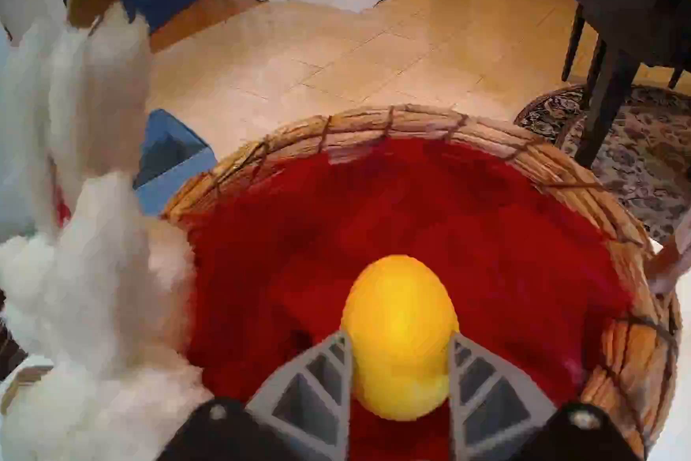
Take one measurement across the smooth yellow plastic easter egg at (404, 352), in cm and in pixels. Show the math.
Actual span ≈ 5.5 cm
Endpoints: (385, 256), (418, 418)
Span in pixels = √((418 − 385)² + (418 − 256)²) = 165 px
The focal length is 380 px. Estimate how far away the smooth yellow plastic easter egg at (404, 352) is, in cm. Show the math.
Depth = focal length × actual span / span in pixels = 380 × 5.5 / 165 = 12.7 cm
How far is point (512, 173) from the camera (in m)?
0.190
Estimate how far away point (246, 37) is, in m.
2.439
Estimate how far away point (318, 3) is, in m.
2.803
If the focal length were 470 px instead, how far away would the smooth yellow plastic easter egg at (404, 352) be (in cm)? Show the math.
Depth = focal length × actual span / span in pixels = 470 × 5.5 / 165 = 15.7 cm
